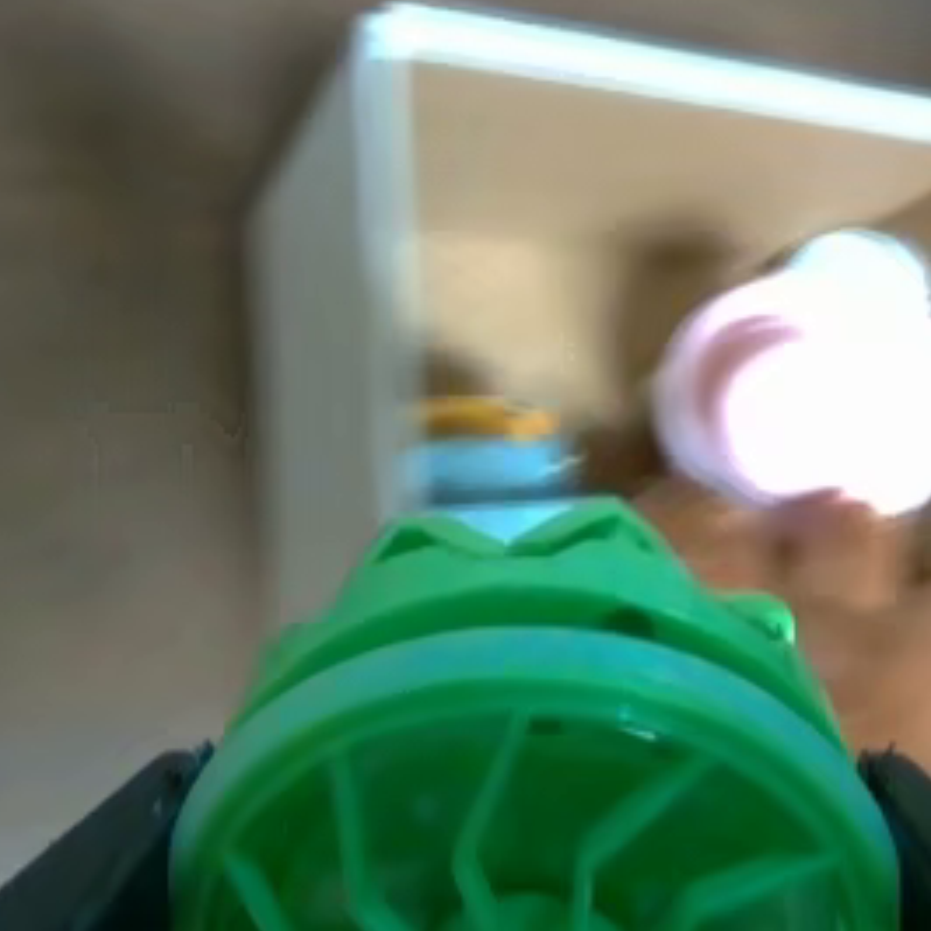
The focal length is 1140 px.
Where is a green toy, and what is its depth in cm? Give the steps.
Location: (530, 827)
Edge pixels: (204, 771), (852, 771)
Apparent size = 852 - 204 = 648 px
Actual size ≈ 4.2 cm
Depth = focal length × actual size / apparent size = 1140 × 4.2 / 648 = 7.4 cm
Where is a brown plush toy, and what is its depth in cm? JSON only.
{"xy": [929, 652], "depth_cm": 25.9}
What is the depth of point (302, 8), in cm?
33.4
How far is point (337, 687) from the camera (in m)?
0.073
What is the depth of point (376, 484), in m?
0.206
